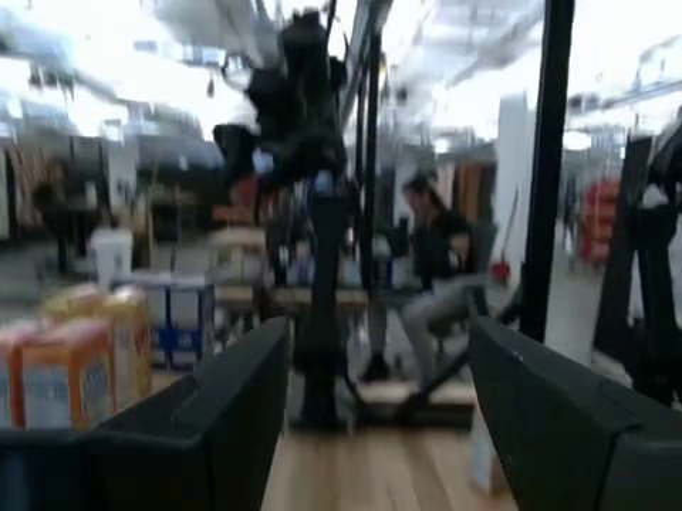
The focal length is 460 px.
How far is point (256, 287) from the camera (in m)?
1.96
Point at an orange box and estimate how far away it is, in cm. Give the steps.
Location: (67, 375)
Edge pixels: (23, 377), (111, 372)
Size in pixels = √((111 − 23)² + (377 − 372)²) = 88 px
Actual size ≈ 7.3 cm
Depth = focal length × actual size ÷ size in pixels = 460 × 7.3 ÷ 88 = 38.2 cm
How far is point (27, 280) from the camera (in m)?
4.59
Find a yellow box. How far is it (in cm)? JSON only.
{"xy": [124, 307], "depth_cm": 50.9}
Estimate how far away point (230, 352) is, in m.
0.08
